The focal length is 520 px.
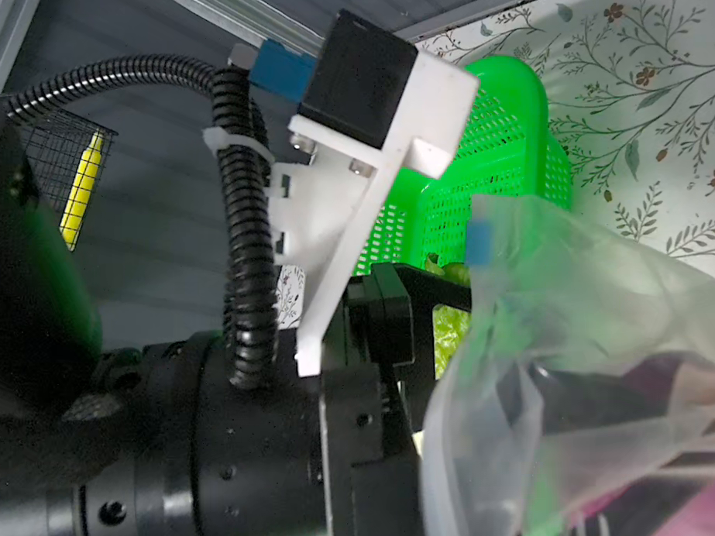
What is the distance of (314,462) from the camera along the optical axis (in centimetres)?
14.8

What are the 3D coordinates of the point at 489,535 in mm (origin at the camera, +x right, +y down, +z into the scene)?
(19, 35, 77)

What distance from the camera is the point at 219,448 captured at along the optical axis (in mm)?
149

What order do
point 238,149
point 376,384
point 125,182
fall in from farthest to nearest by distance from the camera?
1. point 125,182
2. point 238,149
3. point 376,384

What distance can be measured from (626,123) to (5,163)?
0.392 m

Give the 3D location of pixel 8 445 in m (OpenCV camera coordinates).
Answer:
(-0.068, 0.032, 0.129)

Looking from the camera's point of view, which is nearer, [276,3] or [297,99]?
[297,99]

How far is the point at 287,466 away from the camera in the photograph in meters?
0.148

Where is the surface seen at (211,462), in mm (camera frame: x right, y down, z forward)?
(-34, 44, 149)

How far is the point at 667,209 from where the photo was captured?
0.335m

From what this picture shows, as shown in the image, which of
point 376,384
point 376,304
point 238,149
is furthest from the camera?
point 376,304

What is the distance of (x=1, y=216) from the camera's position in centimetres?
11.3

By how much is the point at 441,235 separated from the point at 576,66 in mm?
202

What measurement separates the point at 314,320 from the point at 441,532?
0.074 meters

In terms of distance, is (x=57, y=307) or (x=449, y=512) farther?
(x=57, y=307)

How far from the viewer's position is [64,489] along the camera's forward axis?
0.147m

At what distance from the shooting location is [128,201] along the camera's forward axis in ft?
2.446

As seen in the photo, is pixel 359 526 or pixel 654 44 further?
pixel 654 44

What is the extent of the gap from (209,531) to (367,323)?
0.205 ft

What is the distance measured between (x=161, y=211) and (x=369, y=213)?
0.672 metres

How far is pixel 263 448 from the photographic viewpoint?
5.83 inches

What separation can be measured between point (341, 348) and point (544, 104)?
0.261 metres

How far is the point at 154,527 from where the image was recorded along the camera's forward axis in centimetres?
14.8
